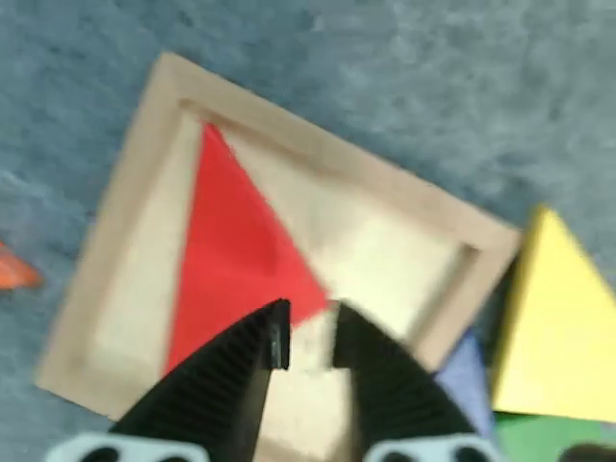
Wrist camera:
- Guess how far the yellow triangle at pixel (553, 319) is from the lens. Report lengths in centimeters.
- 13.1 cm
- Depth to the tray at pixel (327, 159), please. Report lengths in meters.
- 0.128 m
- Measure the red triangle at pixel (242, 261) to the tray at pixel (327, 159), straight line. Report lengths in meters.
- 0.043 m
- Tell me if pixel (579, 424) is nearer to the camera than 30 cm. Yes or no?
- yes
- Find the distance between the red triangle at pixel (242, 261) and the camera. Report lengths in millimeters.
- 139 mm
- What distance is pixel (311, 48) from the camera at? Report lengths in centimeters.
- 12.9 cm
